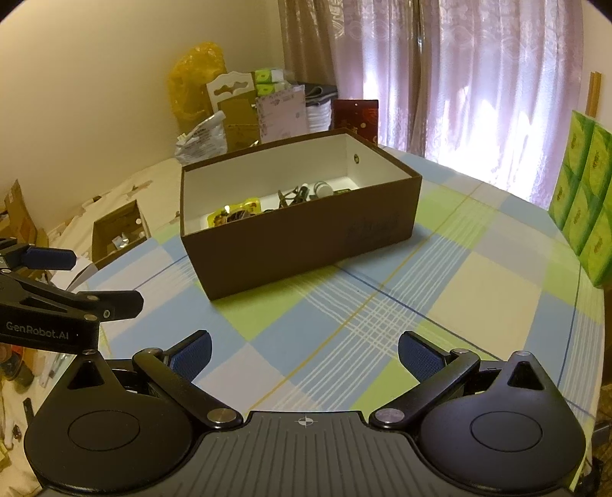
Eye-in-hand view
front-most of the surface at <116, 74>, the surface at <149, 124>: surface at <116, 74>
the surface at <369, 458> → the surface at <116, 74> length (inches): 71.5
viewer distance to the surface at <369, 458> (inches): 1.7
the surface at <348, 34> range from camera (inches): 50.5
